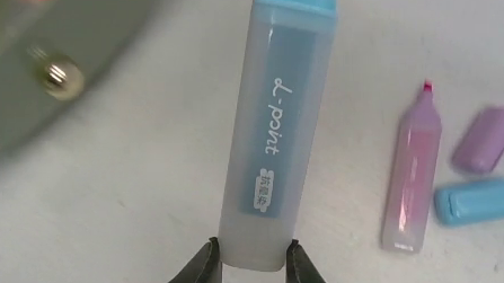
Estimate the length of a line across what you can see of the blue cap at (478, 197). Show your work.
Real span: about 2.3 cm
Opposite edges: (476, 181), (482, 221)
Span in the image = sqrt((482 - 476)^2 + (221 - 181)^2) = 40 px
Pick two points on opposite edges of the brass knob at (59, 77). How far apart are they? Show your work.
Real span: about 2.1 cm
Opposite edges: (44, 88), (76, 66)
Span in the image = sqrt((76 - 44)^2 + (88 - 66)^2) = 39 px
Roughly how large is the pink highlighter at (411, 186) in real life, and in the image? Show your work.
Real span: about 10.4 cm
Opposite edges: (401, 250), (428, 82)
Span in the image = sqrt((428 - 401)^2 + (250 - 82)^2) = 170 px
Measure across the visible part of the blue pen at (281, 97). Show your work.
Real span: about 2.2 cm
Opposite edges: (240, 91), (319, 104)
Span in the image = sqrt((319 - 240)^2 + (104 - 91)^2) = 80 px
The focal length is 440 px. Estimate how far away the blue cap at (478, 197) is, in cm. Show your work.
Distance = focal length * real span / span in the image = 440 * 2.3 / 40 = 25.3 cm
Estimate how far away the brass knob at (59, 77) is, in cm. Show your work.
Distance = focal length * real span / span in the image = 440 * 2.1 / 39 = 23.7 cm
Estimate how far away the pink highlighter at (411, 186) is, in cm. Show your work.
Distance = focal length * real span / span in the image = 440 * 10.4 / 170 = 26.9 cm
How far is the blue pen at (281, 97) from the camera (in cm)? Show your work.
Distance = focal length * real span / span in the image = 440 * 2.2 / 80 = 12.1 cm
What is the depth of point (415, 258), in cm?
26.7
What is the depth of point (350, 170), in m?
0.274
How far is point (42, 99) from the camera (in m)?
0.252
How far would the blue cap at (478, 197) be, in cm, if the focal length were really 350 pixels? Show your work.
Distance = focal length * real span / span in the image = 350 * 2.3 / 40 = 20.1 cm
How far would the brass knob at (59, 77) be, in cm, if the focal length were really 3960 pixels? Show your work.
Distance = focal length * real span / span in the image = 3960 * 2.1 / 39 = 213.2 cm
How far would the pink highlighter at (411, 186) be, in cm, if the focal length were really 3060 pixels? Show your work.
Distance = focal length * real span / span in the image = 3060 * 10.4 / 170 = 187.2 cm
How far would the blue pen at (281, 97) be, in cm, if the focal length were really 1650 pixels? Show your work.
Distance = focal length * real span / span in the image = 1650 * 2.2 / 80 = 45.4 cm
